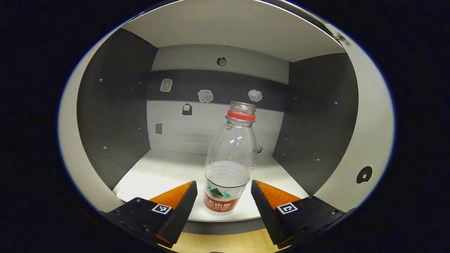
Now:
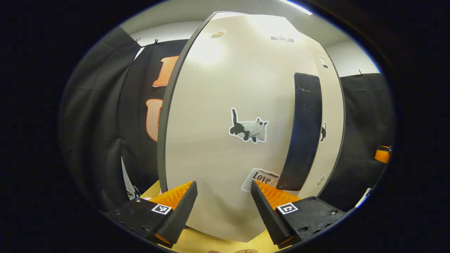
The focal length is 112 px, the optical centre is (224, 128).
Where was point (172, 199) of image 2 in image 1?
on the gripper
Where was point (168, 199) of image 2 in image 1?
on the gripper
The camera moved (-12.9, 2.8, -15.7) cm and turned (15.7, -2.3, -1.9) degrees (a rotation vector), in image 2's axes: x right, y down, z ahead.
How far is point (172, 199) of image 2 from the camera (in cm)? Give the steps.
Match in image 1: it moves with the camera, so can't triangulate
Depth by eye ≈ 8.3 cm
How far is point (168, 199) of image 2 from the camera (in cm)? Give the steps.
Match in image 1: it moves with the camera, so can't triangulate
Depth by eye ≈ 8.2 cm
